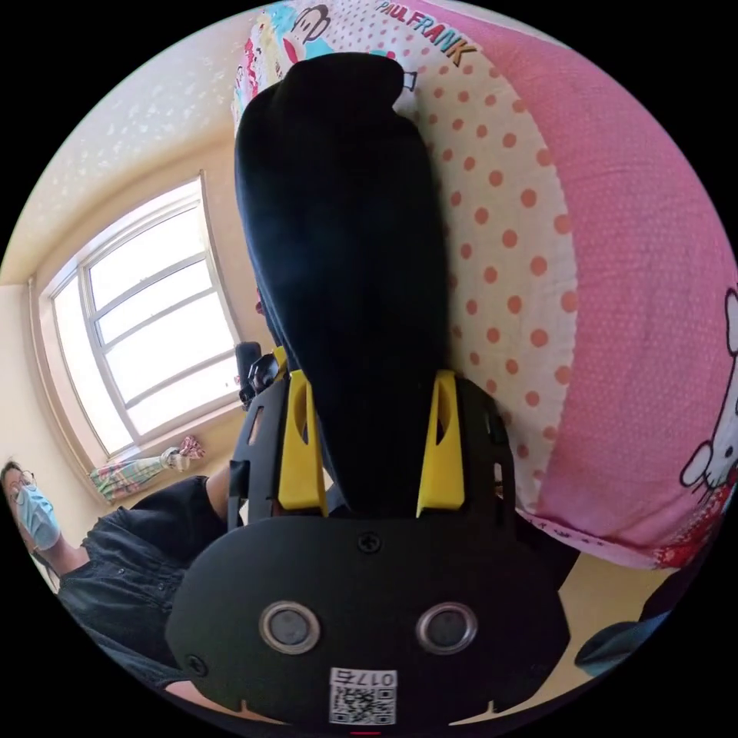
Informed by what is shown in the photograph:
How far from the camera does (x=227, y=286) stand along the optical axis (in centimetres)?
132.9

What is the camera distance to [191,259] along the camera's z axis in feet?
4.16

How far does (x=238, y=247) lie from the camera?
125.2 centimetres

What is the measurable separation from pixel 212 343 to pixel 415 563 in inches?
82.60

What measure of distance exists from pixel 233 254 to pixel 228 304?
0.39 meters

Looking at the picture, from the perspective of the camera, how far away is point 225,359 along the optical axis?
5.379 feet

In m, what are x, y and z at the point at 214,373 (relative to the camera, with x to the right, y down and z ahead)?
(-1.390, -0.036, 1.623)

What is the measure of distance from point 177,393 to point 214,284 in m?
1.04

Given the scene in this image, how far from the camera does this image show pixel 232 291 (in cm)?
136.0

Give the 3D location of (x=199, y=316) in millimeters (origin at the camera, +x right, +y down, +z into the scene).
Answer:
(-1460, -521, 1456)

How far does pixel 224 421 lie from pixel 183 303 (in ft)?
3.55

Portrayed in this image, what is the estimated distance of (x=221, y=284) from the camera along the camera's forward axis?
128.1 cm

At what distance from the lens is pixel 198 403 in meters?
1.61

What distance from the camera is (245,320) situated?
1479 mm

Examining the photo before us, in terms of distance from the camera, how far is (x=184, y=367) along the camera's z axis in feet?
4.93

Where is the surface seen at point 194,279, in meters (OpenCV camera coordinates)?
(-1.498, -0.832, 1.352)
